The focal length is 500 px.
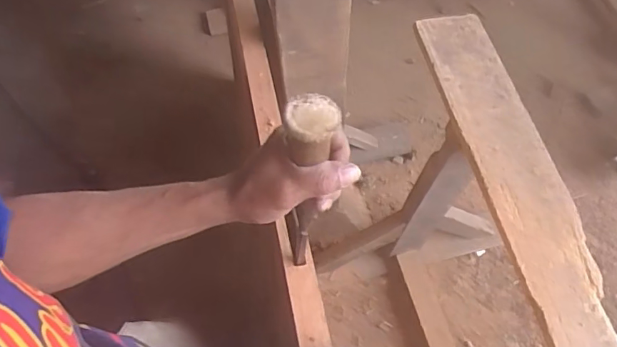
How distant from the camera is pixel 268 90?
0.77 meters

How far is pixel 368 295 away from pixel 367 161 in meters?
0.44

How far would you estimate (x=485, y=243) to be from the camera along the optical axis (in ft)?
4.96

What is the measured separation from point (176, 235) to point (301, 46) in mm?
445

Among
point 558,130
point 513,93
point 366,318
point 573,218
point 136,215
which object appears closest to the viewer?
point 136,215

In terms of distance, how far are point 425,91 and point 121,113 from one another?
4.390 ft

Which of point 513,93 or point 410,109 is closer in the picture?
point 513,93

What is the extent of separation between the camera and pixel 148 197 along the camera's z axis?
45.3cm

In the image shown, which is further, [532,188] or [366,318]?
[366,318]

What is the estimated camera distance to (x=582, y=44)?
183.1cm

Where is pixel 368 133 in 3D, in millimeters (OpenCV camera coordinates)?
(202, -137, 1691)

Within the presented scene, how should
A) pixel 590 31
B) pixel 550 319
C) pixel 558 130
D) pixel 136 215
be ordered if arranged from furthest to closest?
1. pixel 590 31
2. pixel 558 130
3. pixel 550 319
4. pixel 136 215

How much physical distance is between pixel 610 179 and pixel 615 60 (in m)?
0.49

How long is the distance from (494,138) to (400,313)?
27.38 inches

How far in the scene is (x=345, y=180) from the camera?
0.43 metres

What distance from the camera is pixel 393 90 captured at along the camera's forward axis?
1.94 m

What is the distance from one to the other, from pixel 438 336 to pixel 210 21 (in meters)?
1.48

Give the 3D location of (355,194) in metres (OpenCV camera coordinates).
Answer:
(0.149, 0.066, 1.569)

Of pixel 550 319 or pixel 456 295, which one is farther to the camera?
pixel 456 295

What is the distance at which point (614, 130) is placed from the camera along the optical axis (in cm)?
164.8

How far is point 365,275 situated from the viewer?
1416 mm

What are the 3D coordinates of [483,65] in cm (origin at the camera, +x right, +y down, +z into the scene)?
(32.9, -20.3, 93.6)

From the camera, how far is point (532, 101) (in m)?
1.74
